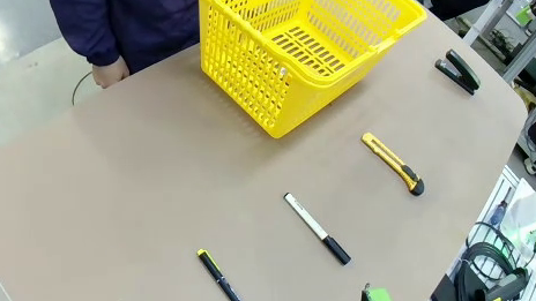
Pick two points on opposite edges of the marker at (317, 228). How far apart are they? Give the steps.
True size ≈ 13.5 cm
Edge pixels: (287, 194), (347, 262)
Size in pixels = √((347 − 287)² + (262 − 194)²) = 91 px
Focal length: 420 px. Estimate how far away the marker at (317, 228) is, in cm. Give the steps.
Distance = focal length × true size / size in pixels = 420 × 13.5 / 91 = 62.3 cm
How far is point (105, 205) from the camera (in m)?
0.561
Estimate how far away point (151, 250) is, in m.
0.543
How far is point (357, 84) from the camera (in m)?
0.774
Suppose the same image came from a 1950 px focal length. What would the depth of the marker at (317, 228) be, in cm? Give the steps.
Distance = focal length × true size / size in pixels = 1950 × 13.5 / 91 = 289.3 cm
